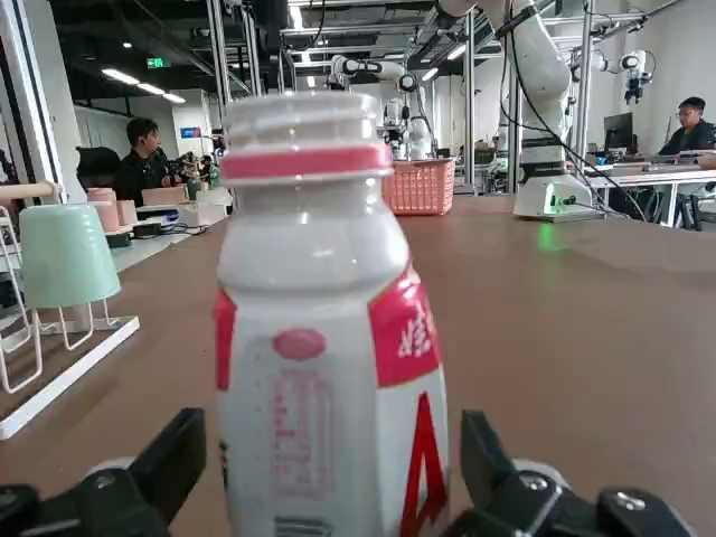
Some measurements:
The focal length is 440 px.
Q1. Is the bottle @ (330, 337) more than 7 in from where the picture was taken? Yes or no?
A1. No

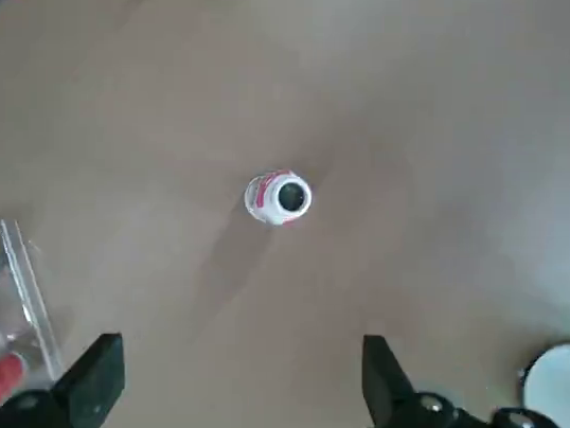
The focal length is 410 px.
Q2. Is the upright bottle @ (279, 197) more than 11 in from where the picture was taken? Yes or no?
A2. Yes

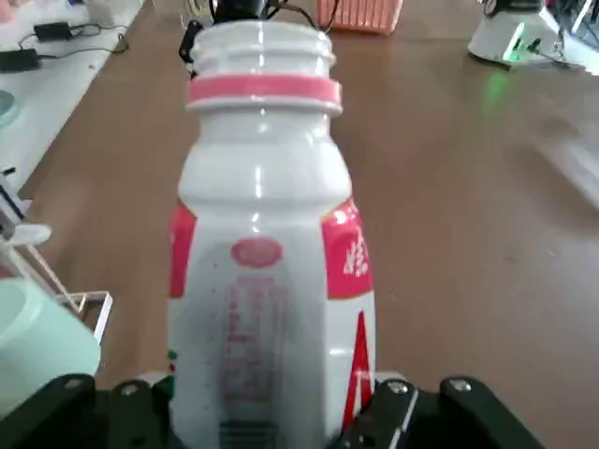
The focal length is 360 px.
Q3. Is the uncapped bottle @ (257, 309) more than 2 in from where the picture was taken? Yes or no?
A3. Yes

